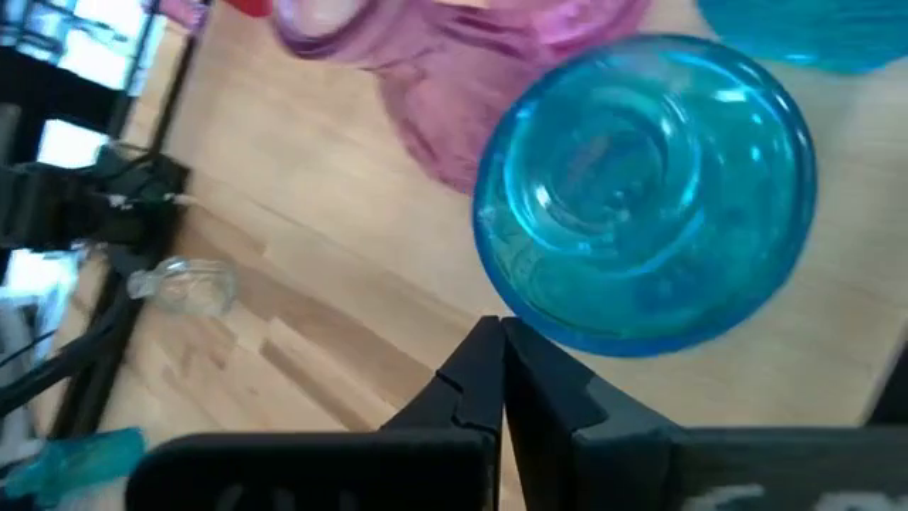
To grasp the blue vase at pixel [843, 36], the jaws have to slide right.
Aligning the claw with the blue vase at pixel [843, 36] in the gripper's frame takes 100 mm to the right and 69 mm up.
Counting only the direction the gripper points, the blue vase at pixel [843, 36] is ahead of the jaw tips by 51 mm.
